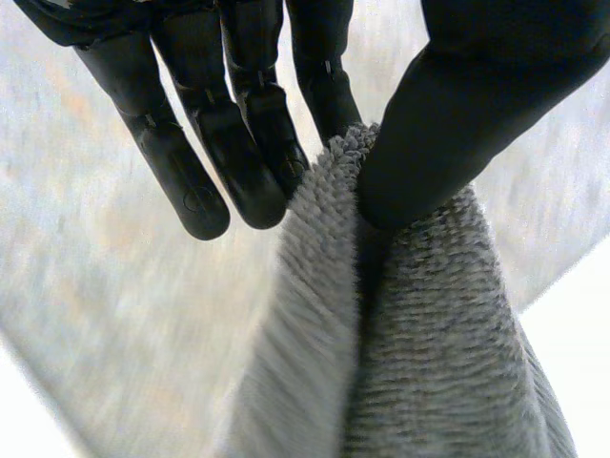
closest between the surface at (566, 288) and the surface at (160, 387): The surface at (160, 387)
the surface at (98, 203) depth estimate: 46.9 centimetres
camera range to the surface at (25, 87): 46.9 centimetres
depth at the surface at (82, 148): 47.2 centimetres
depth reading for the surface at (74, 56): 48.3 centimetres
